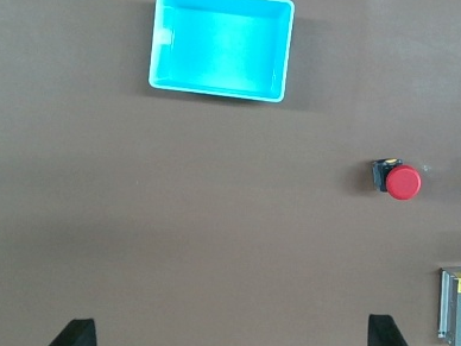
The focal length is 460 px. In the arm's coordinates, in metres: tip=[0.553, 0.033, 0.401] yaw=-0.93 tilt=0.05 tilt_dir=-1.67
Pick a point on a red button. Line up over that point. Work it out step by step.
Red button: pixel (404, 181)
Spot straight below the gripper: (243, 164)
Offset right in the picture ≈ 0.175 m
Offset up in the picture ≈ -0.012 m
Picture right, in the arm's axes = (cos(yaw), sin(yaw)) = (cos(-0.93), sin(-0.93)) = (0.598, -0.802)
Picture up, in the arm's axes = (-sin(yaw), cos(yaw)) = (0.802, 0.598)
Move = offset right · picture right + offset up · picture up = 0.175 · (0.598, -0.802) + (-0.012) · (0.802, 0.598) = (0.095, -0.148) m
Goal = tip + move = (0.553, 0.033) + (0.095, -0.148) = (0.648, -0.115) m
Length of the move = √(0.095² + (-0.148)²) = 0.176 m
Lined up already (within 0.02 m)? 0.176 ≥ 0.02, so no
